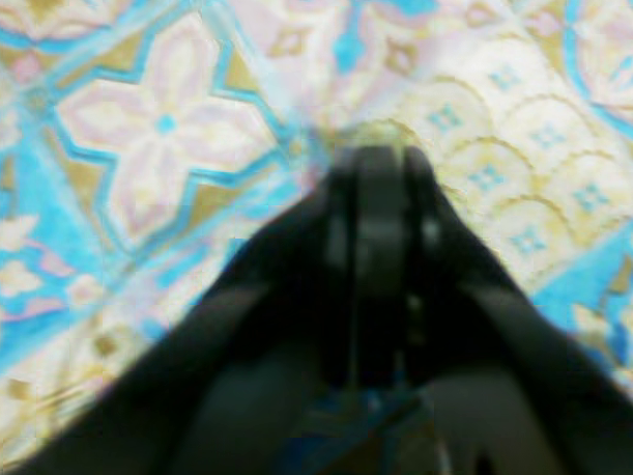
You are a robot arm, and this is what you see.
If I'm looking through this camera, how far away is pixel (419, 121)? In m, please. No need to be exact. 0.21
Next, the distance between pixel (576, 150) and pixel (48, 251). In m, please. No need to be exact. 0.20
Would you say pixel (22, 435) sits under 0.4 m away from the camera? Yep
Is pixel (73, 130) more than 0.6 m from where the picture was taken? Nope
